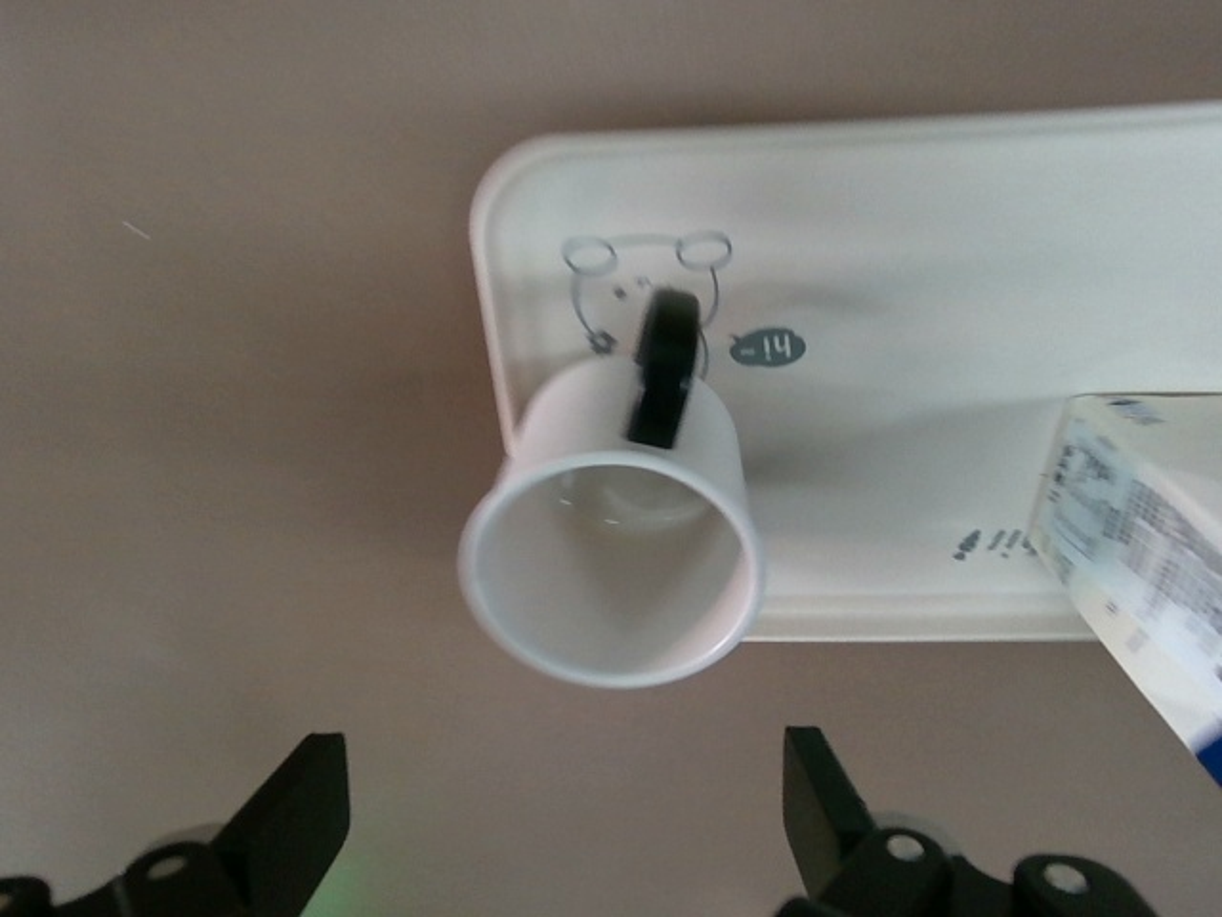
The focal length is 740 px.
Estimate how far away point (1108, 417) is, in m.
0.271
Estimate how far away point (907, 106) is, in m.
0.239
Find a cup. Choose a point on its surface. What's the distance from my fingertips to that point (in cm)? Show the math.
Where the fingertips would meet: at (570, 746), depth ≈ 16.4 cm
Cup: at (613, 554), depth ≈ 31.8 cm
Ahead = object depth - fingertip depth = 31.8 - 16.4 = 15.4 cm
Right of the fingertips ≈ 0.9 cm
Down from the fingertips ≈ -2.4 cm
Straight-line distance = sqrt(ahead^2 + right^2 + down^2) = sqrt(15.4^2 + 0.9^2 + (-2.4)^2) = 15.6 cm
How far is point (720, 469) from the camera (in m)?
0.248
